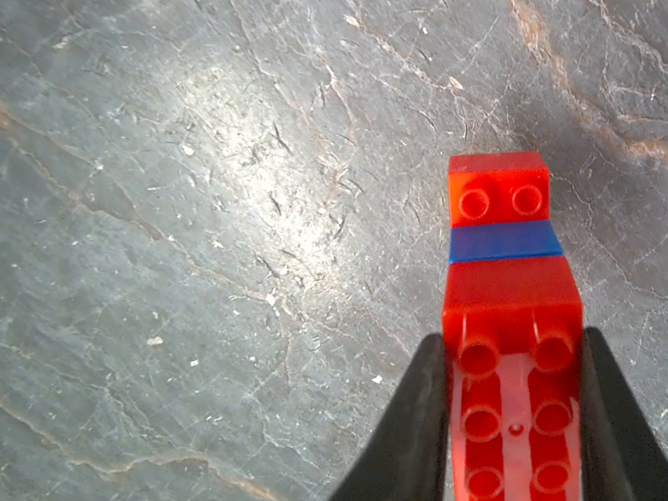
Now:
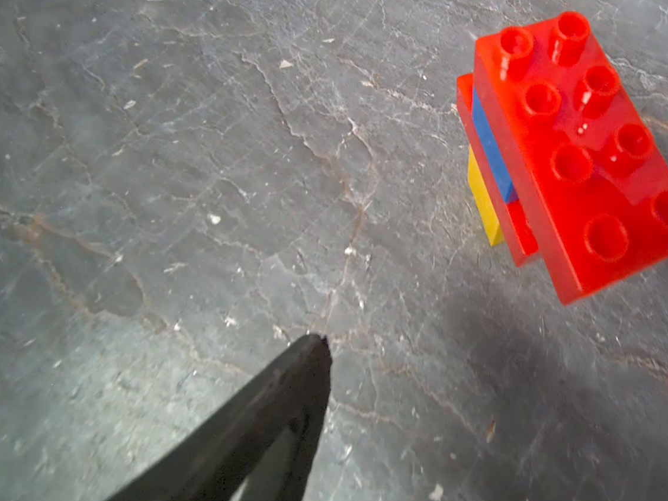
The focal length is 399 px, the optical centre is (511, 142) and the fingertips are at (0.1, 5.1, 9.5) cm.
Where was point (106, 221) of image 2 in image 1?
[74, 125]
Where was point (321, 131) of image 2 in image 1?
[294, 75]
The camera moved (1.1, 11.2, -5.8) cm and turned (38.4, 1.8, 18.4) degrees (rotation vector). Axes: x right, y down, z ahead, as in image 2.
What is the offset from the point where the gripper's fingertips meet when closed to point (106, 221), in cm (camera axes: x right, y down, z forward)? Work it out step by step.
Match in image 1: (74, 125)
Lens distortion: small
With the camera's turn undone = (74, 125) rotated by (-38.4, -1.8, -18.4) degrees = (-75, 676)
Disparity in y = 676 - 221 = 455 px
Pixels from centre = 676 - 142 = 534 px
Depth = (focal length * move down - pixels from centre * move ahead) / disparity = (399 * 11.2 - 534 * (-5.8)) / 455 = (4468.8 - (-3097.2)) / 455 = 7566 / 455 = 16.6 cm
Right of the camera ~ -16.9 cm
Down from the camera ~ 3.1 cm
From the fingertips = (right, down, depth) - fingertips = (-16.9, 3.1, 16.6) - (0.1, 5.1, 9.5) = (-17.0, -2.0, 7.1) cm
Would closing now pinch that exact spot? no
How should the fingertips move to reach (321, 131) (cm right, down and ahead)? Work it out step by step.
Match in image 1: (294, 75)
Lens distortion: small
With the camera's turn undone = (294, 75) rotated by (-38.4, -1.8, -18.4) degrees = (270, 458)
Disparity in y = 458 - 131 = 327 px
Pixels from centre = 458 - 142 = 316 px
Depth = (focal length * move down - pixels from centre * move ahead) / disparity = (399 * 11.2 - 316 * (-5.8)) / 327 = (4468.8 - (-1832.8)) / 327 = 6301.6 / 327 = 19.3 cm
Right of the camera = (x - centre x) * depth / focal length = (321 - 511) * 19.3 / 399 = -9.2 cm
Down from the camera = (y - centre y) * depth / focal length = (131 - 142) * 19.3 / 399 = -0.5 cm
From the fingertips = (right, down, depth) - fingertips = (-9.2, -0.5, 19.3) - (0.1, 5.1, 9.5) = (-9.3, -5.6, 9.8) cm
Would closing now pinch that exact spot? no
